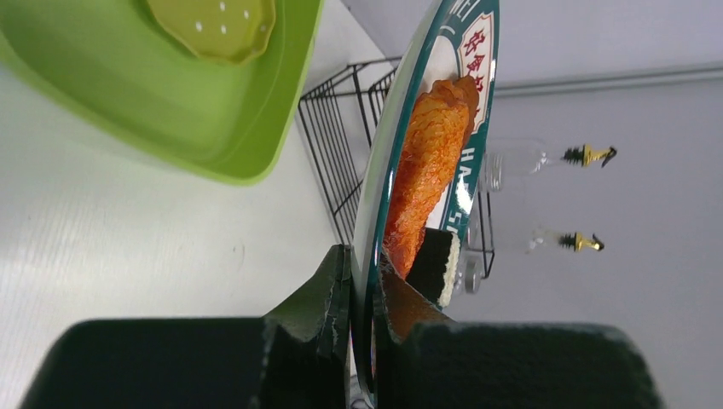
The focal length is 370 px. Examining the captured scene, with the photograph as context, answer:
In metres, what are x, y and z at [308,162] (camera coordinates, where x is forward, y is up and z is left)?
(0.614, 0.076, 0.097)

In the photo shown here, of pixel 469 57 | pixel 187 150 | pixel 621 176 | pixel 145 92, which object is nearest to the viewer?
pixel 469 57

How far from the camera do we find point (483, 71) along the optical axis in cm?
17.9

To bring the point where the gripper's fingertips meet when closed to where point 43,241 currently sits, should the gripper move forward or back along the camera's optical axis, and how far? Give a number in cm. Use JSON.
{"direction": "forward", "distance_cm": 15.6}

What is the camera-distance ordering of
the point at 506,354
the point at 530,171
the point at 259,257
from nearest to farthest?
the point at 506,354 < the point at 259,257 < the point at 530,171

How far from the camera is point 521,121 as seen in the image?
2.987 feet

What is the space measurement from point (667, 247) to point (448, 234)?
80.3 cm

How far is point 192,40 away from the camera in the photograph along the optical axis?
0.406 m

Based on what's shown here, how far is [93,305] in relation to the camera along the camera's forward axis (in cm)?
34.3

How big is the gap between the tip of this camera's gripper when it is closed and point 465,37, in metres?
0.100

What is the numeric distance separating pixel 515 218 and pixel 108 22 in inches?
32.75

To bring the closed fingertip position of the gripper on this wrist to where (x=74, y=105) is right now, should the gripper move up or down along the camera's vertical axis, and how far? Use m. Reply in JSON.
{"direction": "up", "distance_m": 0.091}

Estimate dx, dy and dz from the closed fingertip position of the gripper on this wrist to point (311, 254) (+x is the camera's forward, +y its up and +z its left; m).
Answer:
(0.484, -0.060, 0.092)

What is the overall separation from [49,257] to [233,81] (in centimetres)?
27.4

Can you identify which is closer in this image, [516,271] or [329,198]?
[329,198]

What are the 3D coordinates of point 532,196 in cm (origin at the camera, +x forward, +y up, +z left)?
(87.6, 2.8, -39.4)

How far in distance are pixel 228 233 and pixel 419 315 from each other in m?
0.442

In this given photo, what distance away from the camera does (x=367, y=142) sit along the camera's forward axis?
2.551ft

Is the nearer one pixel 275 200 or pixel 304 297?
pixel 304 297

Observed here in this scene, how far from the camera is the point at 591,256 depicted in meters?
0.808

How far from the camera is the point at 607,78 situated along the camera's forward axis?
82.2 cm

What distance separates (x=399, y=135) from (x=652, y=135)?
0.930 metres

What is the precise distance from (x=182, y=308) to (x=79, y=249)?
132 mm

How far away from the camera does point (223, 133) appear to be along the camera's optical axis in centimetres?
45.4

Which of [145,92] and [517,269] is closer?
[145,92]

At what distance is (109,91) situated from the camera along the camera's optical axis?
34.4 centimetres

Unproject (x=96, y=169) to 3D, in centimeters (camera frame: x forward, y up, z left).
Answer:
(33.9, 3.6, 25.0)
